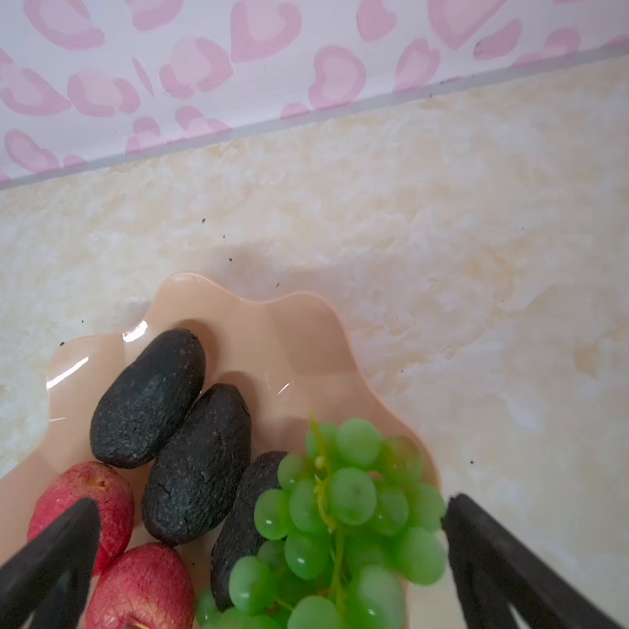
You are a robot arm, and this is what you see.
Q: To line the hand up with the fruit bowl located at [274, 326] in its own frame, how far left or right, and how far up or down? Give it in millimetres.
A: right: 6, down: 23
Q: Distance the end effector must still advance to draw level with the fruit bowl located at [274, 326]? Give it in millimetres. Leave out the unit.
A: 141
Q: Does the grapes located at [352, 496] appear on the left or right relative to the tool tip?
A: right
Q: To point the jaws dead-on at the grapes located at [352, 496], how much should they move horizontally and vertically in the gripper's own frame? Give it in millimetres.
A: right: 33, down: 29
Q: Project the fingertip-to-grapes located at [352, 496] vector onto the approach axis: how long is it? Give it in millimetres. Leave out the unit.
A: 28
